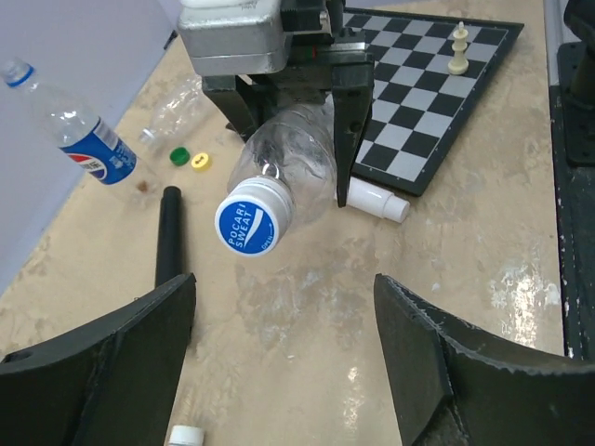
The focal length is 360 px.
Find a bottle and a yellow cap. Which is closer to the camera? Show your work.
Bottle: at (69, 121), depth ≈ 41.0 cm
Yellow cap: at (201, 162), depth ≈ 54.5 cm
Comparison: 41.0 < 54.5
Closer: bottle
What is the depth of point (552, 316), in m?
0.321
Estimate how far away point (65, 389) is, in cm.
6.5
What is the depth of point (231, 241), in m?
0.157
